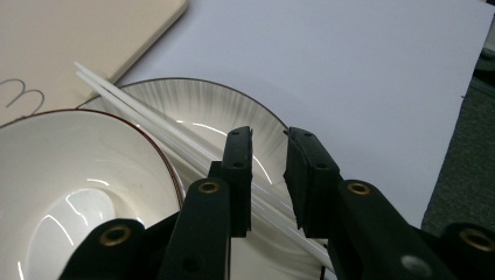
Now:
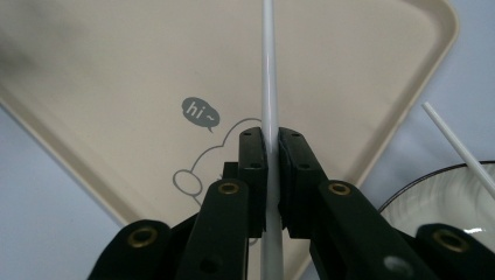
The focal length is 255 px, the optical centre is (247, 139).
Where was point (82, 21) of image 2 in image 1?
out of view
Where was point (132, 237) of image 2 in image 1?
on the gripper
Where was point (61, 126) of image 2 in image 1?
out of view
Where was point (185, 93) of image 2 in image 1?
out of view
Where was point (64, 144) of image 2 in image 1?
out of view
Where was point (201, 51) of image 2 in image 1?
out of view
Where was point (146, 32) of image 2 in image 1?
out of view
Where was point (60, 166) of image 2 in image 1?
out of view
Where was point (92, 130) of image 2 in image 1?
out of view
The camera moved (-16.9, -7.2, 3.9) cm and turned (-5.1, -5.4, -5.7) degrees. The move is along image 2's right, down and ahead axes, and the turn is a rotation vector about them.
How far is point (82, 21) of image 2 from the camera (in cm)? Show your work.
Same point in image 1: out of view, so can't triangulate
Depth ≈ 22.1 cm
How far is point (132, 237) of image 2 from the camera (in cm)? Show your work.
Same point in image 1: it moves with the camera, so can't triangulate
Depth ≈ 5.7 cm
